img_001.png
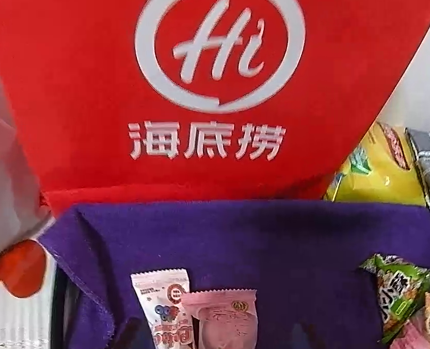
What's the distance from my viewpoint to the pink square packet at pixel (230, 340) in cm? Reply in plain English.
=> The distance from the camera to the pink square packet at pixel (230, 340) is 16.7 cm.
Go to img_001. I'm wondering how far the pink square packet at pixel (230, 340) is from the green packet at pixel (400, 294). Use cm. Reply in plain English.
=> Measured in 3D, the distance from the green packet at pixel (400, 294) to the pink square packet at pixel (230, 340) is 13.2 cm.
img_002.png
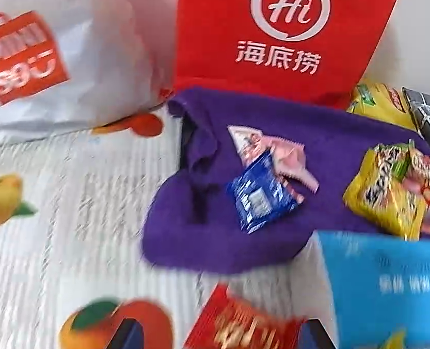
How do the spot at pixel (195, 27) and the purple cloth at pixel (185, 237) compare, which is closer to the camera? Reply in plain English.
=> Depth-wise, of the spot at pixel (195, 27) and the purple cloth at pixel (185, 237), the nearer is the purple cloth at pixel (185, 237).
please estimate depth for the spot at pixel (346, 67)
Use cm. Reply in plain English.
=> Seen from the camera, the spot at pixel (346, 67) lies at a depth of 35.0 cm.
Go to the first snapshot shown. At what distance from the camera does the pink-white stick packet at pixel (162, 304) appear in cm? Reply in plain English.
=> The pink-white stick packet at pixel (162, 304) is at a depth of 18.8 cm.
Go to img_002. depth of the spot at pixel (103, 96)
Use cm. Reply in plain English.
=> The spot at pixel (103, 96) sits 32.2 cm from the camera.
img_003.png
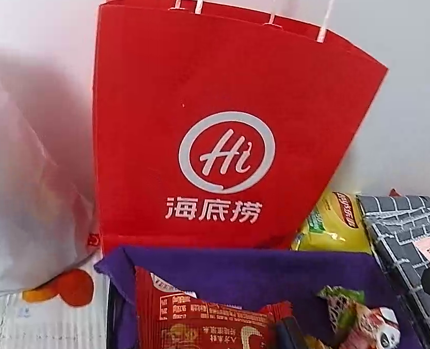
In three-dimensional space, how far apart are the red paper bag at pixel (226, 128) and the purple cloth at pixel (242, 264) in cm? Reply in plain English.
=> The red paper bag at pixel (226, 128) and the purple cloth at pixel (242, 264) sit about 16.5 cm from each other.
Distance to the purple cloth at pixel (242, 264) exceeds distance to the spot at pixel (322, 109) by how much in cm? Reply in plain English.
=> From the camera, the purple cloth at pixel (242, 264) is more distant than the spot at pixel (322, 109) by 8.6 cm.
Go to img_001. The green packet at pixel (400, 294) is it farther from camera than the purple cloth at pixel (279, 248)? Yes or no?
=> No.
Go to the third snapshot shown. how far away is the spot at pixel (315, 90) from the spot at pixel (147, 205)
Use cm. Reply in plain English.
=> The Euclidean distance from the spot at pixel (147, 205) to the spot at pixel (315, 90) measures 18.3 cm.
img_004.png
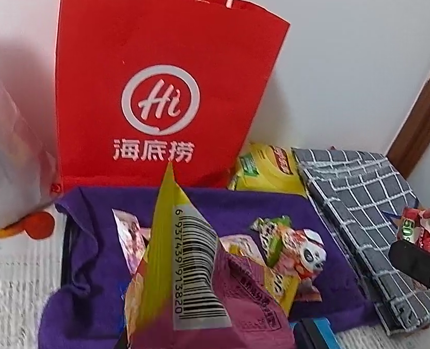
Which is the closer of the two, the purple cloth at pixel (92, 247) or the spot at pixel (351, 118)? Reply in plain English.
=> From the camera's viewpoint, the closer of the purple cloth at pixel (92, 247) and the spot at pixel (351, 118) is the purple cloth at pixel (92, 247).
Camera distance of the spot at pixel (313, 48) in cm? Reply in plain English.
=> The spot at pixel (313, 48) appears at a camera distance of 47.5 cm.
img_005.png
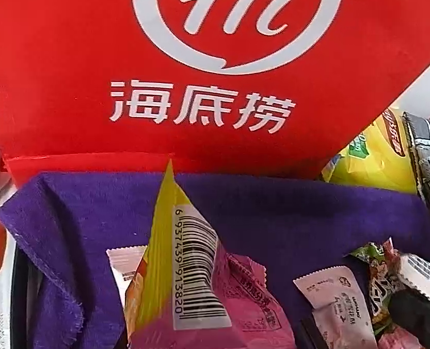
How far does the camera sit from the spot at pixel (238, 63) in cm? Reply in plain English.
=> From the lens, the spot at pixel (238, 63) is about 14.2 cm away.
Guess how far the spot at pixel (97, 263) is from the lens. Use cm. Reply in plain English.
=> The spot at pixel (97, 263) sits 17.8 cm from the camera.
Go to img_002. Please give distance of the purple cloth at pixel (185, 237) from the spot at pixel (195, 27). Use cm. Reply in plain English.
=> Measured point to point, the purple cloth at pixel (185, 237) and the spot at pixel (195, 27) are 22.6 cm apart.
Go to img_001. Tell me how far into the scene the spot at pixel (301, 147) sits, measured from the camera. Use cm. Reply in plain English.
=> The distance between the lens and the spot at pixel (301, 147) is 20.9 cm.
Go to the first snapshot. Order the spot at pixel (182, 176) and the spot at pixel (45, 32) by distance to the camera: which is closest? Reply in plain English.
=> Out of the spot at pixel (182, 176) and the spot at pixel (45, 32), closest to the camera is the spot at pixel (45, 32).
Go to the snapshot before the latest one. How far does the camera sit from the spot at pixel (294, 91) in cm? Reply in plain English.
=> The spot at pixel (294, 91) lies at roughly 52.1 cm from the camera.
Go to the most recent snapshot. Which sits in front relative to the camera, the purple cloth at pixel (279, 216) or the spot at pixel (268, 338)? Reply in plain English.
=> Between the purple cloth at pixel (279, 216) and the spot at pixel (268, 338), the one closer to the camera is the spot at pixel (268, 338).
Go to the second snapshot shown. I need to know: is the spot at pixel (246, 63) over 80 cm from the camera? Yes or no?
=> No.
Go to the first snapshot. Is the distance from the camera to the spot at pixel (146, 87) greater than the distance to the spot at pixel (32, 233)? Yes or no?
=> No.
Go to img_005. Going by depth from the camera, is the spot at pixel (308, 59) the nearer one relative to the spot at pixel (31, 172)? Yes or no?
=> Yes.
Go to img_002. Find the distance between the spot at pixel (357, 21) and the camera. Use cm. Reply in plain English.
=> The estimated depth of the spot at pixel (357, 21) from the camera is 30.5 cm.
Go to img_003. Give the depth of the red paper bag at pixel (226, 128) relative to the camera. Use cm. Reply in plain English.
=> Along the camera's viewing axis, the red paper bag at pixel (226, 128) is 26.2 cm out.
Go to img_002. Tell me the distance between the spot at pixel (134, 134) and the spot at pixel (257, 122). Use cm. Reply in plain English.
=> The Euclidean distance from the spot at pixel (134, 134) to the spot at pixel (257, 122) measures 14.4 cm.
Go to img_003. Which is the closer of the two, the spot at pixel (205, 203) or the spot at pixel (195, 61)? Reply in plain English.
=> In the comparison between the spot at pixel (205, 203) and the spot at pixel (195, 61), the closer to the camera is the spot at pixel (195, 61).
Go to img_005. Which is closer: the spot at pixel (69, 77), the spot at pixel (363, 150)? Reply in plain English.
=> Of the spot at pixel (69, 77) and the spot at pixel (363, 150), the camera is closer to the spot at pixel (69, 77).
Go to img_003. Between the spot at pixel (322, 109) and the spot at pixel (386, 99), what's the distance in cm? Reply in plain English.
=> The vector from the spot at pixel (322, 109) to the spot at pixel (386, 99) has a length of 22.9 cm.
